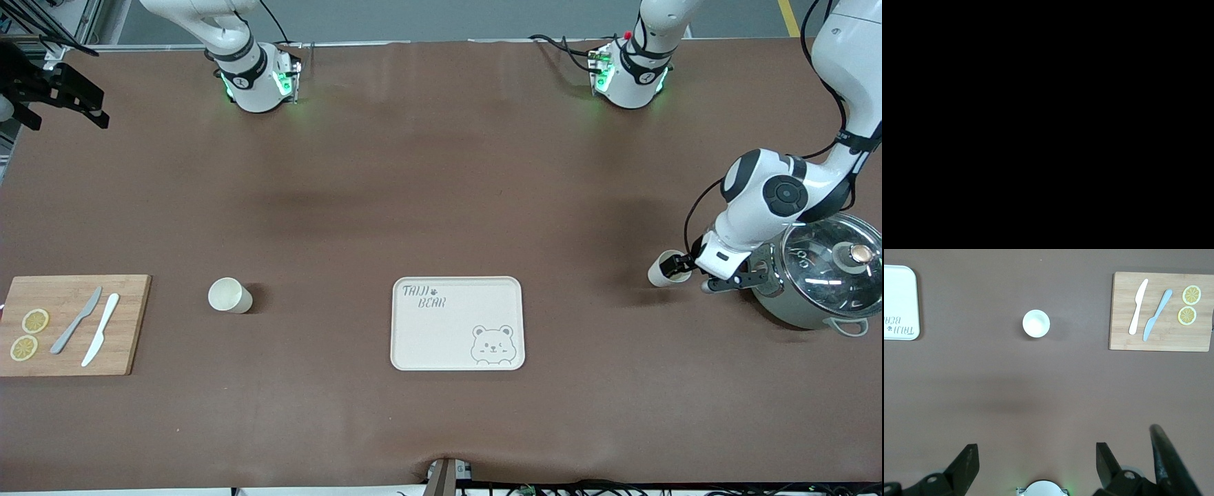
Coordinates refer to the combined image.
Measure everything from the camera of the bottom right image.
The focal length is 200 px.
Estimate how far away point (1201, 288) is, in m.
0.628
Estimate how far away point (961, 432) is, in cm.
69.0
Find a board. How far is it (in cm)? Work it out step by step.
Position in the image: (1185, 338)
Edge pixels: (1161, 350), (1163, 273)
Span in pixels = sqrt((1163 - 1161)**2 + (350 - 273)**2) = 77 px
True span ~ 24.1 cm
Distance = focal length * true span / span in pixels = 200 * 24.1 / 77 = 62.6 cm
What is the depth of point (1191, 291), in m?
0.628
